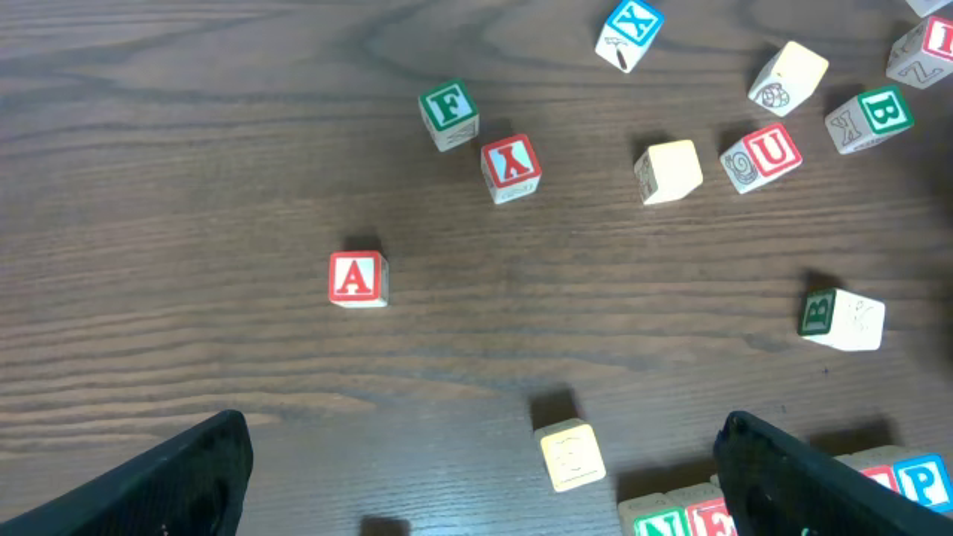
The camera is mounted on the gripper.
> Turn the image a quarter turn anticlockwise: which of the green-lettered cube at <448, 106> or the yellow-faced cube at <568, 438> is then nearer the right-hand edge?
The yellow-faced cube
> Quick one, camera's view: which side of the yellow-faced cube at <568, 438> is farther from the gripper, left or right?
Right
